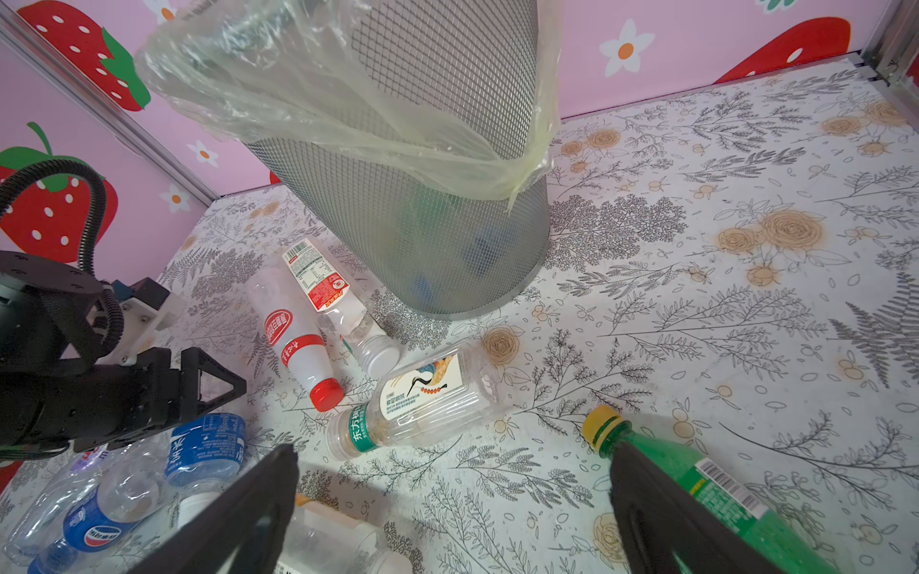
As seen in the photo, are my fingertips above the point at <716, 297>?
no
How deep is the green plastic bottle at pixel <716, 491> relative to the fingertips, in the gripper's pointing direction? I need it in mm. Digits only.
45
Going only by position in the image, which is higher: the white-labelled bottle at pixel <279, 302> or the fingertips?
the white-labelled bottle at pixel <279, 302>
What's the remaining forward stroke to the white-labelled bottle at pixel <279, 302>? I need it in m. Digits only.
0.279
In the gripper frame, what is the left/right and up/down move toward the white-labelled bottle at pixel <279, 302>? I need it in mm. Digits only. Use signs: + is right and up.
[-209, -112]
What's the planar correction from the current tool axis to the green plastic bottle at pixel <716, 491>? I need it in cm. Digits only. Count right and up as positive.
[+14.4, -8.8]
